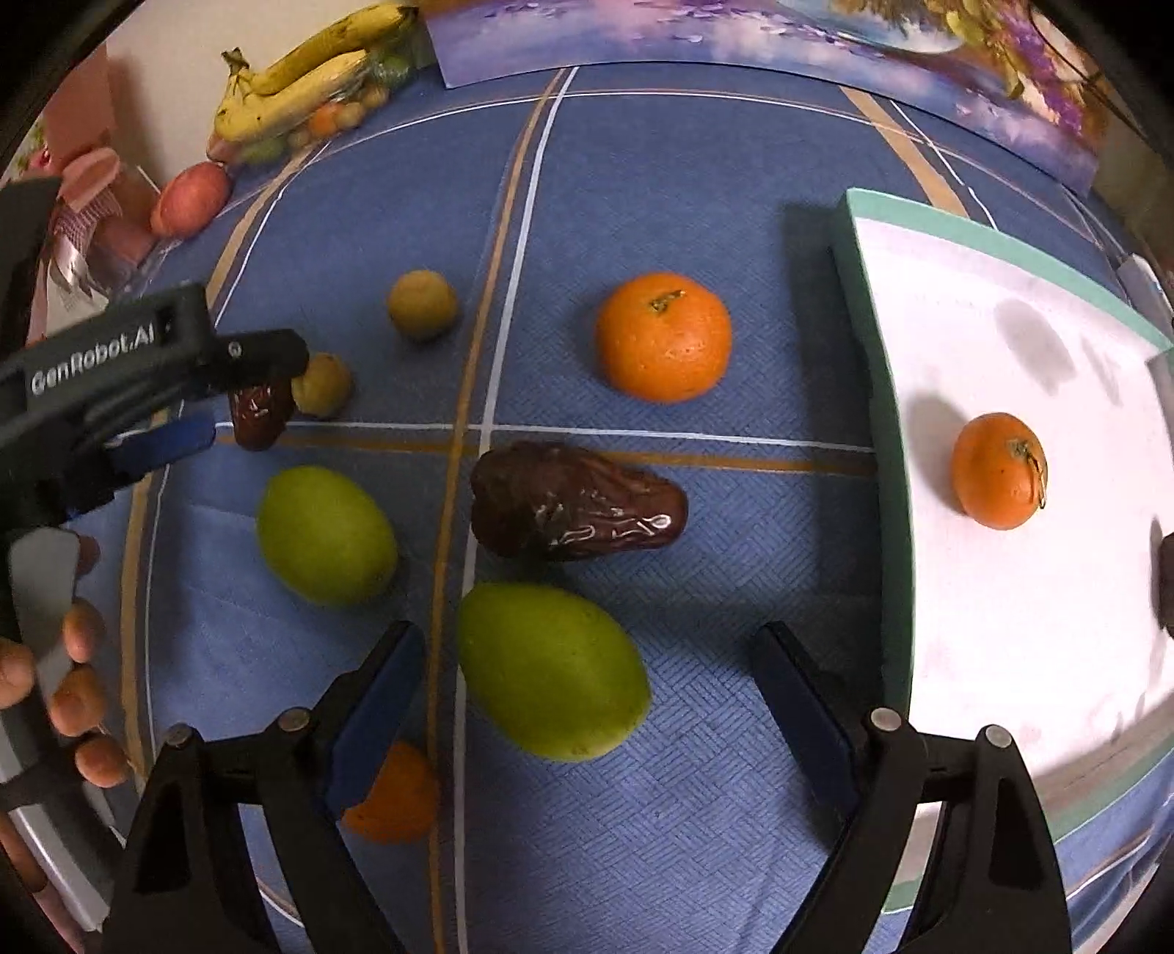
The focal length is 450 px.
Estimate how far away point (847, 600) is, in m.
0.11
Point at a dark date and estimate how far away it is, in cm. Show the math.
Pixel: (544, 498)
Endpoints: (474, 499), (687, 504)
Span in pixels = √((687 − 474)² + (504 − 499)²) = 213 px
Actual span ≈ 5.3 cm
Depth = focal length × actual span / span in pixels = 450 × 5.3 / 213 = 11.2 cm
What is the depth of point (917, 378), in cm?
12.0
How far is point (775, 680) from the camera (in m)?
0.09
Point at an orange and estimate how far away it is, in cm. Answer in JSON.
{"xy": [662, 329], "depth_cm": 10.8}
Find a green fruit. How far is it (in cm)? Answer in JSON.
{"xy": [556, 674], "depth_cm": 9.0}
